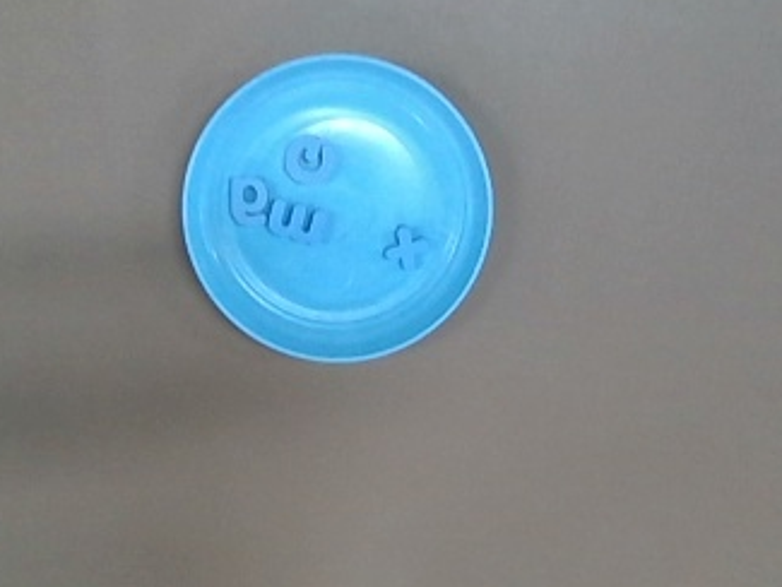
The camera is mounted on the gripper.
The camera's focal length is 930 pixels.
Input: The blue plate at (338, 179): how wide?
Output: Approximately 197 millimetres.
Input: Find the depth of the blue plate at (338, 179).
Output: Approximately 607 millimetres.
